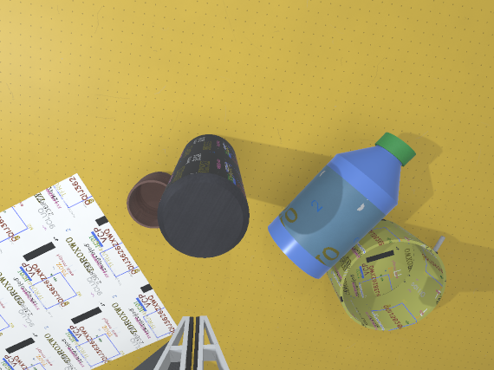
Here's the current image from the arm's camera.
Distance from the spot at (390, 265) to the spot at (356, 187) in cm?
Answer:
14.0 cm.
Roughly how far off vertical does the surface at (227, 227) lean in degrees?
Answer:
90°.
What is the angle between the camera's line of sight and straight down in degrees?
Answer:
20°.
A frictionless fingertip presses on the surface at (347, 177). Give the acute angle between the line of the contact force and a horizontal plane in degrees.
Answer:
41°.
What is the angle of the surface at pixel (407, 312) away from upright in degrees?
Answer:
1°.
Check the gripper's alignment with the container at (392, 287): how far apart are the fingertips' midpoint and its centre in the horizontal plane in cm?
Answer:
19.1 cm.
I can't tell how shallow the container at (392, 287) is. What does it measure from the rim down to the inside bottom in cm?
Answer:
4.2 cm.
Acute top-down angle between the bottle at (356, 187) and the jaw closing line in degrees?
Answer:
49°.
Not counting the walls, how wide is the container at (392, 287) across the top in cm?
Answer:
9.2 cm.
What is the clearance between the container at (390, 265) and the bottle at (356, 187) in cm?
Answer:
0.6 cm.
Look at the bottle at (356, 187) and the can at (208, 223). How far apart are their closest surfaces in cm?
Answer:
5.3 cm.
